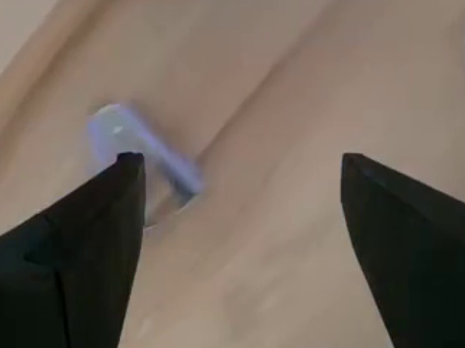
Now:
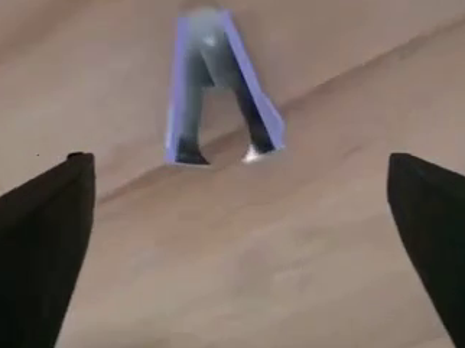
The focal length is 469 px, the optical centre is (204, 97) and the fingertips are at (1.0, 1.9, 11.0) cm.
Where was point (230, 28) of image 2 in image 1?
[128, 114]
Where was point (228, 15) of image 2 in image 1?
[123, 105]
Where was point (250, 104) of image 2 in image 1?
[168, 166]
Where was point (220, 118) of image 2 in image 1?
[153, 186]
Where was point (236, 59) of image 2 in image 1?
[142, 136]
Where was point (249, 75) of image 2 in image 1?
[157, 145]
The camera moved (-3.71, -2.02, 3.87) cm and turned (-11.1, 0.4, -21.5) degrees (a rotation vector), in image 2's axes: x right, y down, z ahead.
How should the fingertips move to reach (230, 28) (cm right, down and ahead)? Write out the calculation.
Same point in image 1: (128, 114)
Lens distortion: small
Corrected for the turn = (128, 114) rotated by (11.1, -0.4, 21.5) degrees = (139, -6)
Shift in x = 139 - 230 = -91 px
Pixels from centre = 139 - 204 = -65 px
Depth = (focal length * move right - pixels from centre * move ahead) / shift = (469 * (-3.71) - (-65) * 3.87) / (-91) = (-1739.99 - (-251.55)) / (-91) = -1488.44 / (-91) = 16.4 cm
Right of the camera = (x - centre x) * depth / focal length = (230 - 204) * 16.4 / 469 = 0.9 cm
Down from the camera = (y - centre y) * depth / focal length = (28 - 97) * 16.4 / 469 = -2.4 cm
From the fingertips = (right, down, depth) - fingertips = (0.9, -2.4, 16.4) - (1.0, 1.9, 11.0) = (-0.1, -4.3, 5.4) cm
Would closing now pinch that exact spot? no
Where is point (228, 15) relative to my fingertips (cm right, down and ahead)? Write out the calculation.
Same point in image 1: (123, 105)
Lens distortion: small
Corrected for the turn = (123, 105) rotated by (11.1, -0.4, 21.5) degrees = (138, -17)
Shift in x = 138 - 228 = -90 px
Pixels from centre = 138 - 204 = -66 px
Depth = (focal length * move right - pixels from centre * move ahead) / shift = (469 * (-3.71) - (-66) * 3.87) / (-90) = (-1739.99 - (-255.42)) / (-90) = -1484.57 / (-90) = 16.5 cm
Right of the camera = (x - centre x) * depth / focal length = (228 - 204) * 16.5 / 469 = 0.8 cm
Down from the camera = (y - centre y) * depth / focal length = (15 - 97) * 16.5 / 469 = -2.9 cm
From the fingertips = (right, down, depth) - fingertips = (0.8, -2.9, 16.5) - (1.0, 1.9, 11.0) = (-0.2, -4.8, 5.5) cm
Would closing now pinch that exact spot? no
